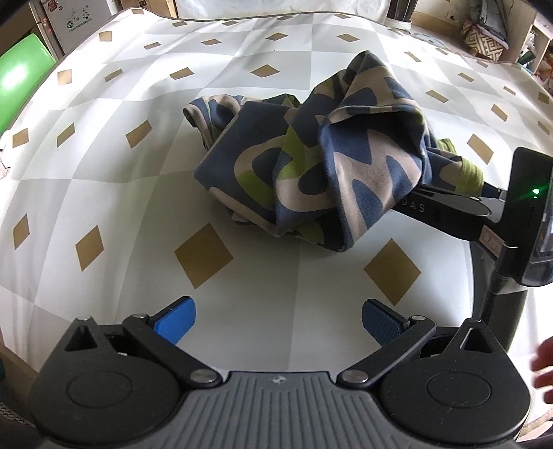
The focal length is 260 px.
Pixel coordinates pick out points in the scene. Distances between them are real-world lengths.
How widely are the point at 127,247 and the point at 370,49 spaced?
598 millimetres

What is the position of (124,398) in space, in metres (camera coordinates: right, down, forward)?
(-0.037, 0.039, 0.046)

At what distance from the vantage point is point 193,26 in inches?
21.94

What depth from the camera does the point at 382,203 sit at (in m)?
0.166

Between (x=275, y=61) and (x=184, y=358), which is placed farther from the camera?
(x=275, y=61)

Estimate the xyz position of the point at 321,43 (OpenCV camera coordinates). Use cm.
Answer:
(9.5, -43.2, 44.1)

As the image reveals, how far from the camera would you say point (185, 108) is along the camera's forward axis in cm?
21.2

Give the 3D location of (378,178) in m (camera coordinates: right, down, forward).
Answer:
(0.068, -0.042, 0.162)

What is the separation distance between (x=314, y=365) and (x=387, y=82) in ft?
0.696

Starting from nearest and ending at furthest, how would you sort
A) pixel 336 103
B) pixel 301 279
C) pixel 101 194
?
1. pixel 336 103
2. pixel 301 279
3. pixel 101 194

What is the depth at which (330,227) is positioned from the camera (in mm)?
186

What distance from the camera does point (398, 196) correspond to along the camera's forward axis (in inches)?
6.65

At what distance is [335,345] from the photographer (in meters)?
0.188

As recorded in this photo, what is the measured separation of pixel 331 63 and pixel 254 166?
38.4cm

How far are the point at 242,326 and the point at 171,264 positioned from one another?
0.284 ft

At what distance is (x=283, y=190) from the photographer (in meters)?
0.170

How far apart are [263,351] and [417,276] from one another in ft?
0.487

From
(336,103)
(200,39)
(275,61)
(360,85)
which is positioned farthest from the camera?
(200,39)

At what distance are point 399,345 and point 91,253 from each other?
0.317 m

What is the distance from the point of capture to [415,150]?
0.536 ft

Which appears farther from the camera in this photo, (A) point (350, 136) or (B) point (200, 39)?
(B) point (200, 39)

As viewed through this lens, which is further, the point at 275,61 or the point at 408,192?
the point at 275,61

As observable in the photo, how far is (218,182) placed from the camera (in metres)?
0.190
